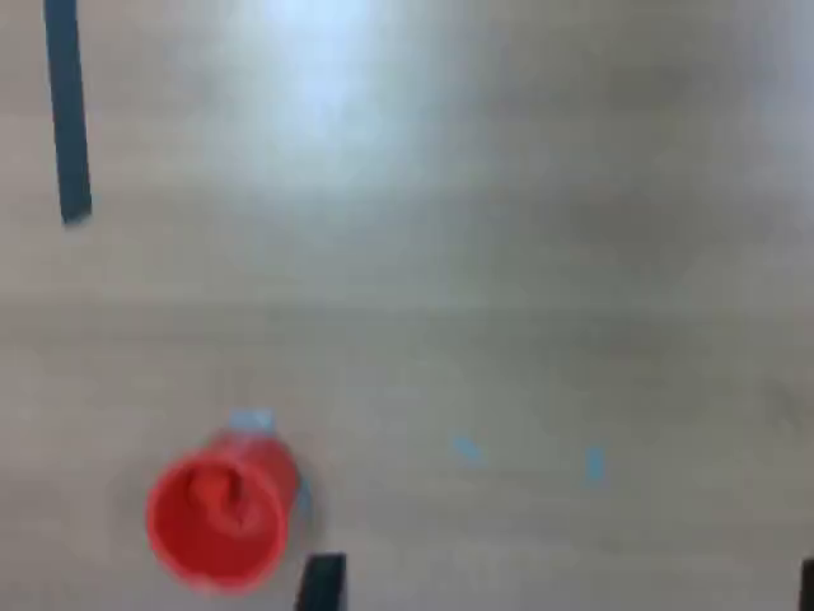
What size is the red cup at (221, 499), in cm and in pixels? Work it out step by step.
True size: about 10.8 cm
Edges: (202, 588), (236, 432)
Size in the image = sqrt((236 - 202)^2 + (588 - 432)^2) = 160 px
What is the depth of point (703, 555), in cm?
56.8
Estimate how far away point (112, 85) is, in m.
0.546
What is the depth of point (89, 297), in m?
0.574
